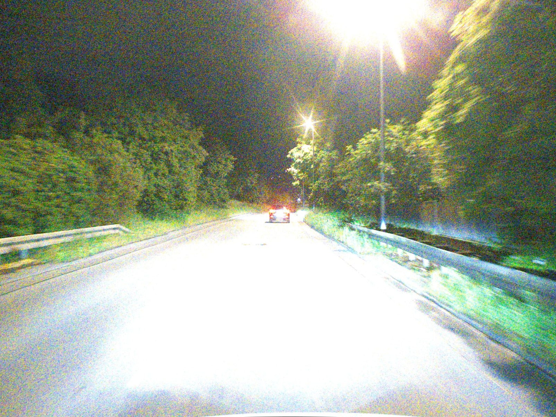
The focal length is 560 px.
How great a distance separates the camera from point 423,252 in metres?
11.8

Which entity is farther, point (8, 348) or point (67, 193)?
point (67, 193)

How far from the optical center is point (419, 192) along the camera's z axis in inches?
792

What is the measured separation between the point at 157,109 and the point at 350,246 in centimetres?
1662

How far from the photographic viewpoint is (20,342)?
6181 millimetres

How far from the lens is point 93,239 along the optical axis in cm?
1645

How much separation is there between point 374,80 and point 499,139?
26.5 m

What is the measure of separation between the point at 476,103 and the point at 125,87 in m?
34.9

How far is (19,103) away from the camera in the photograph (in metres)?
21.6

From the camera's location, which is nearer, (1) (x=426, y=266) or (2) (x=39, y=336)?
(2) (x=39, y=336)

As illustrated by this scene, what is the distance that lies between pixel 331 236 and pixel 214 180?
29.1 metres

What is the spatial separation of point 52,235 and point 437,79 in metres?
9.93

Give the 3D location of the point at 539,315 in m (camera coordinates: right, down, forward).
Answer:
(2.97, 1.15, 6.32)

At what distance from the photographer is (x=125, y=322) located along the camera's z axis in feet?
23.8

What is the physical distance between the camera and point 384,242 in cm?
1711

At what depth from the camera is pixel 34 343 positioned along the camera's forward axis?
6115 millimetres

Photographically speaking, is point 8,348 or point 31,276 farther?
point 31,276

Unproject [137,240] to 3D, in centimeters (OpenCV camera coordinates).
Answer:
(-521, 115, 2091)

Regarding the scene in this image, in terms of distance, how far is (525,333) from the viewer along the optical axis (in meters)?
6.04

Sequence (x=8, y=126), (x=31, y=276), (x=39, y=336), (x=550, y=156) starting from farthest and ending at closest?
(x=8, y=126), (x=31, y=276), (x=39, y=336), (x=550, y=156)

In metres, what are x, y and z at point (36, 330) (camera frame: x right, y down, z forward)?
(-2.89, 1.39, 6.76)

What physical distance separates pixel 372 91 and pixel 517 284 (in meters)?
26.0

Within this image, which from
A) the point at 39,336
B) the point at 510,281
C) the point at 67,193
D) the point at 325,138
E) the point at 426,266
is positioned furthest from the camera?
the point at 325,138
